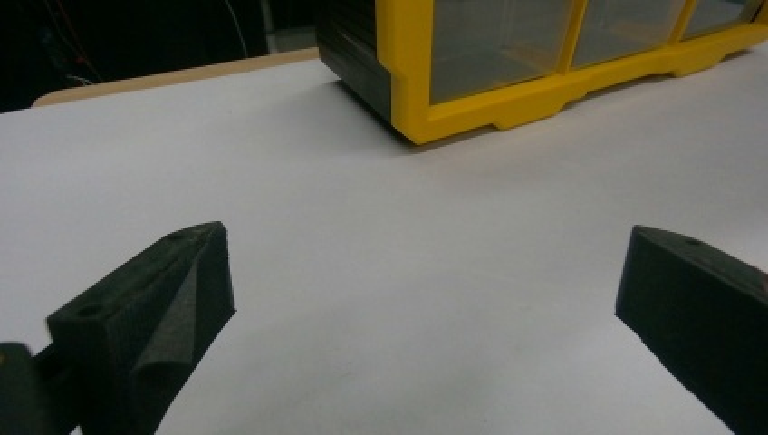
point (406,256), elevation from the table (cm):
0.0
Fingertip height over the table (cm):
5.6
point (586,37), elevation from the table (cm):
5.0
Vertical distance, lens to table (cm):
13.5
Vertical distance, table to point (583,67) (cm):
2.9
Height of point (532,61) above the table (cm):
4.1
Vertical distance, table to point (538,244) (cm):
0.0
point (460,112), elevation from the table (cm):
2.4
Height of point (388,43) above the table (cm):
7.2
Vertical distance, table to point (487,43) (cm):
5.9
